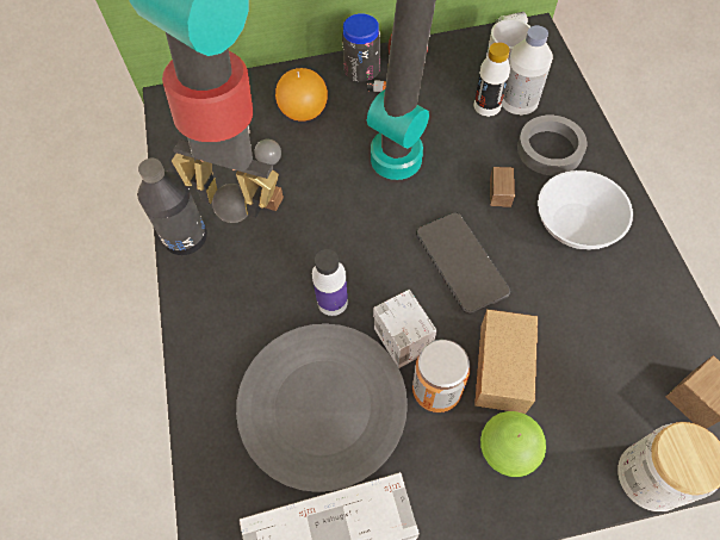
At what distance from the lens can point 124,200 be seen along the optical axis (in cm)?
194.4

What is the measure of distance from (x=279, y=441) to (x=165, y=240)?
330 millimetres

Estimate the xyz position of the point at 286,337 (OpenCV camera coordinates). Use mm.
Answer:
(-98, 90, 840)

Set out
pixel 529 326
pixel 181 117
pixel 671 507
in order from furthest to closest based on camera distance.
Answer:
pixel 529 326, pixel 671 507, pixel 181 117

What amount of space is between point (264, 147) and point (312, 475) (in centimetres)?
49.1

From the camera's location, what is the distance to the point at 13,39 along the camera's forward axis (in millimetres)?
2302

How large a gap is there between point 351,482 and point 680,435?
0.36 meters

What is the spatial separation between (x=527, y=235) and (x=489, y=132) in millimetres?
198

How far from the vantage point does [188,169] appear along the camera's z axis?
660 mm

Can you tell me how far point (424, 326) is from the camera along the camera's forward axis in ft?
2.59

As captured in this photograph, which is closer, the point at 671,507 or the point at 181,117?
the point at 181,117

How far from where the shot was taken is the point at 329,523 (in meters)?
0.65

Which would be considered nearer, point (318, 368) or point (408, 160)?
point (318, 368)

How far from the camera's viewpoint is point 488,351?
78.7 cm

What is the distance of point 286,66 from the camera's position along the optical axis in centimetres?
110.5

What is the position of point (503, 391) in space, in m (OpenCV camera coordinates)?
(0.173, 0.146, 0.762)

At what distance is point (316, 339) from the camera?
33.19 inches
